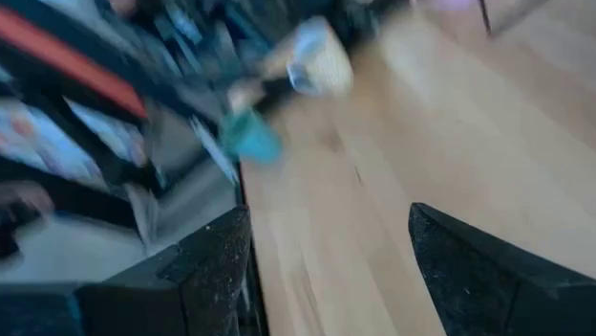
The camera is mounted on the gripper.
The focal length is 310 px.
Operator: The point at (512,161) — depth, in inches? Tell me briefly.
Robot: In this image, the depth of the point at (512,161) is roughly 14 inches.
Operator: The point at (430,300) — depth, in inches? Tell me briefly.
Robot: In this image, the depth of the point at (430,300) is roughly 14 inches.
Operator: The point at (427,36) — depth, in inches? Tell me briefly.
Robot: In this image, the depth of the point at (427,36) is roughly 21 inches.
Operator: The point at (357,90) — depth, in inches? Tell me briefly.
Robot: In this image, the depth of the point at (357,90) is roughly 23 inches.
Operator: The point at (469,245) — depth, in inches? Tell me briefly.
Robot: In this image, the depth of the point at (469,245) is roughly 3 inches.
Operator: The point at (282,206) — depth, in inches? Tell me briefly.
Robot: In this image, the depth of the point at (282,206) is roughly 23 inches.
